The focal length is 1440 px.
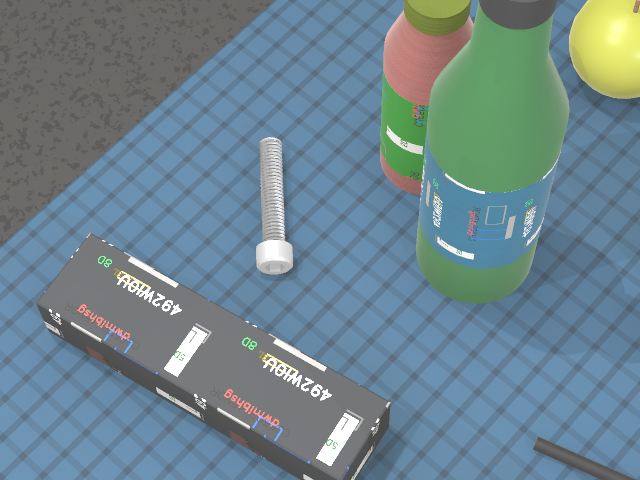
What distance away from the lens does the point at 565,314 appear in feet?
2.368

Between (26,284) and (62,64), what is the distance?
0.868 m

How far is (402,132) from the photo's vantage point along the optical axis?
70.7cm

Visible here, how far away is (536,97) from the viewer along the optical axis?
1.911 feet

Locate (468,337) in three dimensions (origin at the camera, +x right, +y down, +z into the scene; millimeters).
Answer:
(74, 49, 717)

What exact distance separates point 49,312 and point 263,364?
4.24 inches

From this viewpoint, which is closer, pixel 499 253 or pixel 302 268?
pixel 499 253

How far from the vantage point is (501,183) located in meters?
0.616

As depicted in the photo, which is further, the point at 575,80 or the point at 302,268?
the point at 575,80

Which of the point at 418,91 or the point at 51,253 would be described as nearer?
the point at 418,91

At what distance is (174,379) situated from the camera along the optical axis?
67.1 centimetres

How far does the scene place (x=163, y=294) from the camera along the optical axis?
692 millimetres

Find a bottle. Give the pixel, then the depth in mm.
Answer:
(491,153), 599 mm

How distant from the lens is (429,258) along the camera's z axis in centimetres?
70.9

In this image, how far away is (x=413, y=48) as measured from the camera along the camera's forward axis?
0.654 m

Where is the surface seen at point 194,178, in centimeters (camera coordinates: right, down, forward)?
(-6.7, -3.3, 76.2)

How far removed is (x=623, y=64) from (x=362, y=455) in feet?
0.802

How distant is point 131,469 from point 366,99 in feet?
0.783
